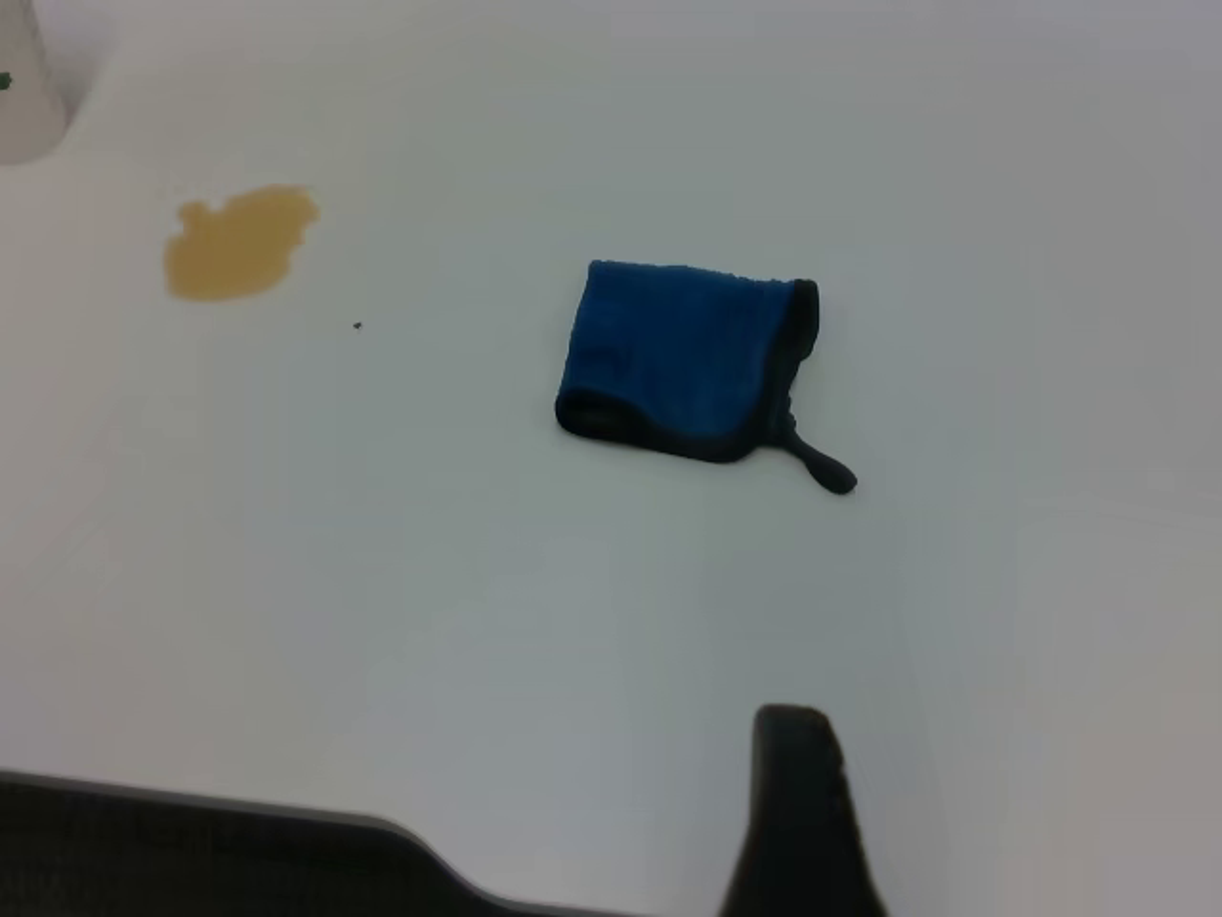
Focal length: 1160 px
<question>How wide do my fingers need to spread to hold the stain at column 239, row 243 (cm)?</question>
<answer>7.6</answer>
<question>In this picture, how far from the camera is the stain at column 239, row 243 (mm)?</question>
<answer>614</answer>
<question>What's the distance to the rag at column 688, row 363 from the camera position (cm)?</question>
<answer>55.7</answer>
